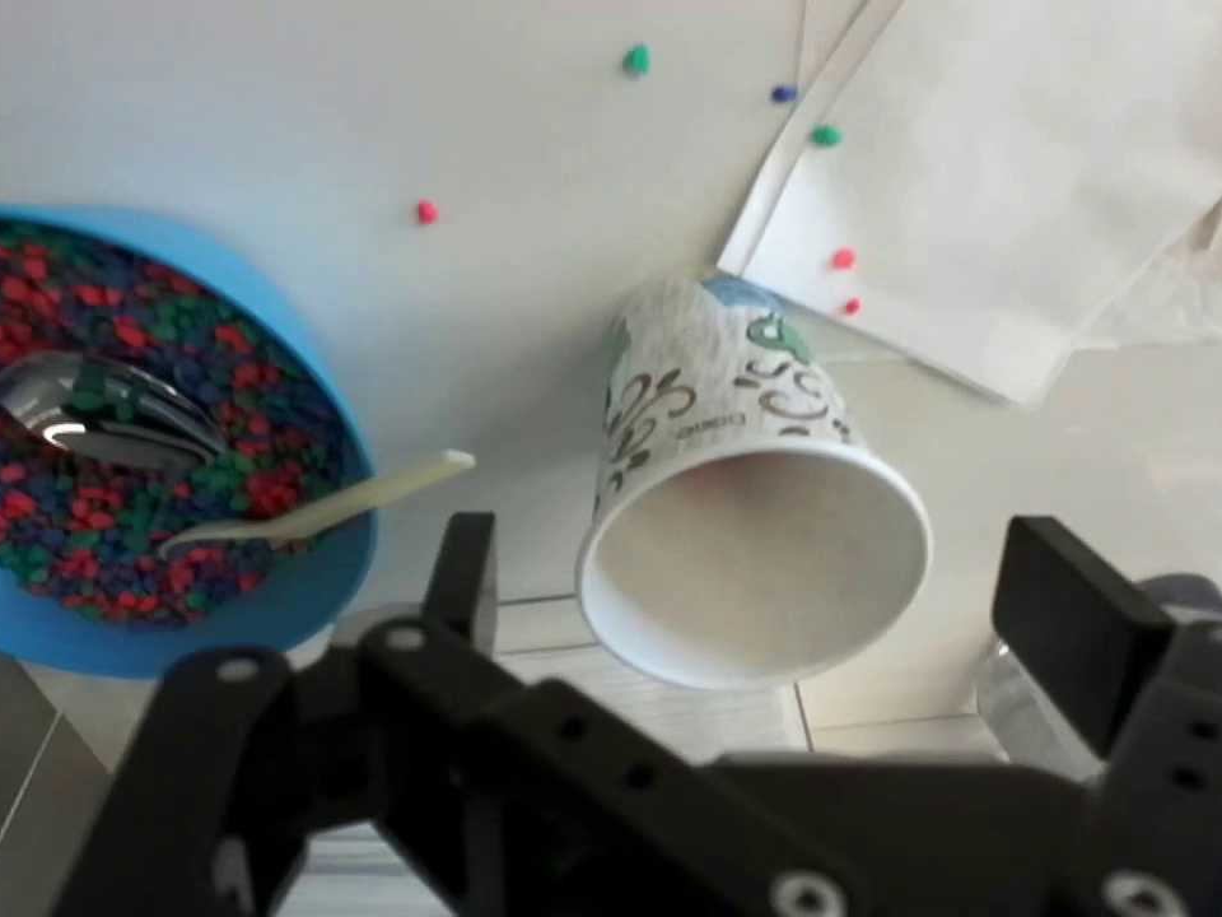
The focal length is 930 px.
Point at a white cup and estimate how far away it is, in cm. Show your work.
Location: (702, 371)
Endpoints: (733, 689), (791, 328)
Span in the image = √((791 - 733)² + (689 - 328)²) = 366 px
Real span ≈ 10.4 cm
Distance from the camera = focal length × real span / span in the image = 930 × 10.4 / 366 = 26.4 cm
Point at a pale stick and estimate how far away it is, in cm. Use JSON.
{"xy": [395, 490], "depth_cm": 25.8}
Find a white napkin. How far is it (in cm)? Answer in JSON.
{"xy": [1020, 192], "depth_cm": 28.8}
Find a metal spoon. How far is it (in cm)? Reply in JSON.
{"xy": [92, 438], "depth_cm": 28.9}
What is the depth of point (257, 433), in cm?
29.6
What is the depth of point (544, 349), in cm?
32.3
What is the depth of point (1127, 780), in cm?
8.3
